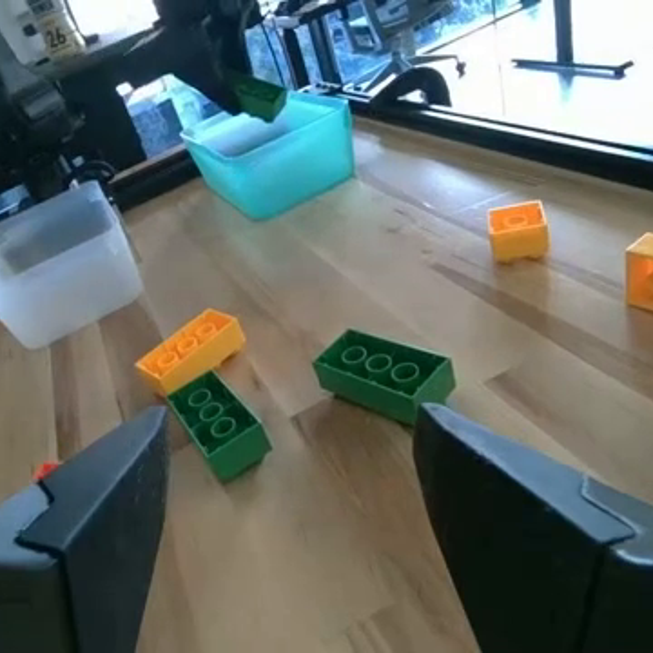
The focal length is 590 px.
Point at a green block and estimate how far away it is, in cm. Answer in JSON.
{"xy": [380, 372], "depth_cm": 29.2}
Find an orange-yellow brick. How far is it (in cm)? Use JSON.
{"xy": [516, 224], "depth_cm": 35.3}
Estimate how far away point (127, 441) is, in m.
0.09
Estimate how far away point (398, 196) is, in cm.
49.0
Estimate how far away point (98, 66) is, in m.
0.54
